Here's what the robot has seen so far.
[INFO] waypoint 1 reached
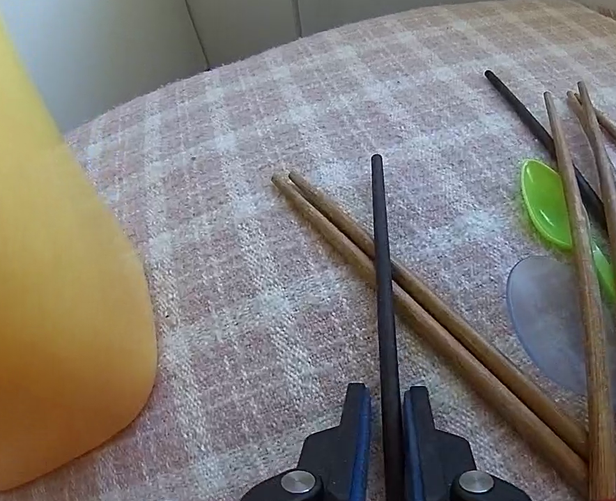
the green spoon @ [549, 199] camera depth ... 141 mm
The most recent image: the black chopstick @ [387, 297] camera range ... 131 mm
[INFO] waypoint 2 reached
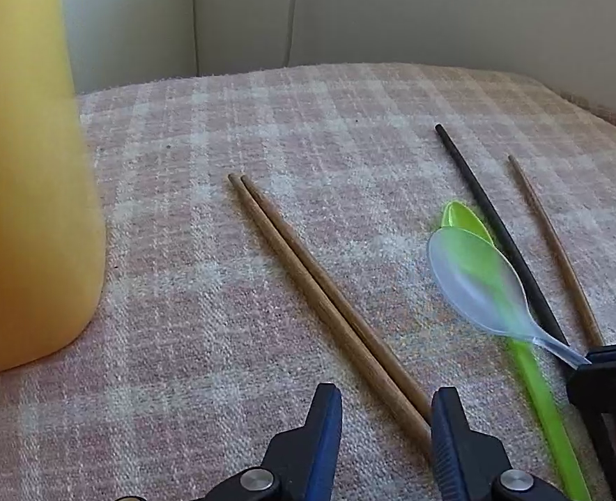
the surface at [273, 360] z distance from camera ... 142 mm
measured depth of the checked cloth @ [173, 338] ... 146 mm
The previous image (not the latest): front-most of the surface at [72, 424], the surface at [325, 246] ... the surface at [72, 424]
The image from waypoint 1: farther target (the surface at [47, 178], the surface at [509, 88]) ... the surface at [509, 88]
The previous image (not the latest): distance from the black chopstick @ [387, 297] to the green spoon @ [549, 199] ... 74 mm
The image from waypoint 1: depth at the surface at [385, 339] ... 123 mm
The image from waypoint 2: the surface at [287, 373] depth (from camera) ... 139 mm
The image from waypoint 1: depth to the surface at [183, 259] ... 161 mm
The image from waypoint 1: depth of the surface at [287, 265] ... 150 mm
